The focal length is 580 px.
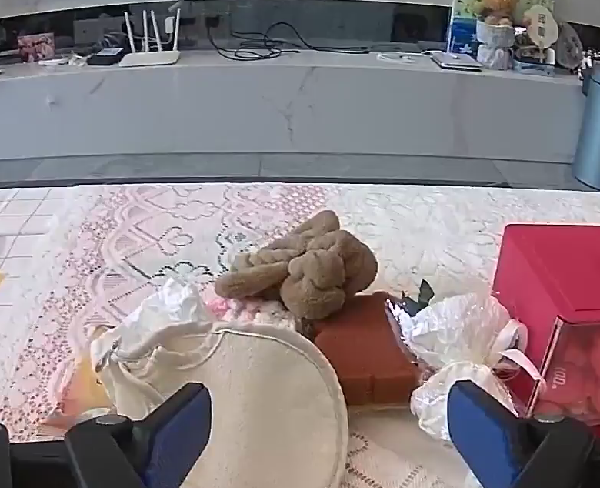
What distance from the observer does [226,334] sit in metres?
0.338

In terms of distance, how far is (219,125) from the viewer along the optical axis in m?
1.892

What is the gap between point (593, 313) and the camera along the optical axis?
0.988 ft

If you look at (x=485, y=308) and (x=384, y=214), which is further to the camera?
(x=384, y=214)

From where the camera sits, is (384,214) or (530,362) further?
(384,214)

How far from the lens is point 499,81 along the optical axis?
1777mm

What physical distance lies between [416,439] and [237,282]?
17.8 centimetres

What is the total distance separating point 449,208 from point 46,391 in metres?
0.492

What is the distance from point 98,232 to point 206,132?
1.341 meters

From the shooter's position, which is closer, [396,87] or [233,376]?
[233,376]

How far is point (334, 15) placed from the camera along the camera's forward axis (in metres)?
1.951

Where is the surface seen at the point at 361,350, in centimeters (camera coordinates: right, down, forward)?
(4.2, 7.3, 38.6)

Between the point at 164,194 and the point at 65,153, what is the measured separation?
57.12 inches

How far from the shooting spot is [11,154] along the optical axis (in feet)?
6.362

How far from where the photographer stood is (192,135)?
1.910 metres

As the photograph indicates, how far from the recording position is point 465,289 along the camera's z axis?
0.528 meters

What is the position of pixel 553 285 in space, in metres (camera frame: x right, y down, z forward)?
(0.157, 0.026, 0.328)
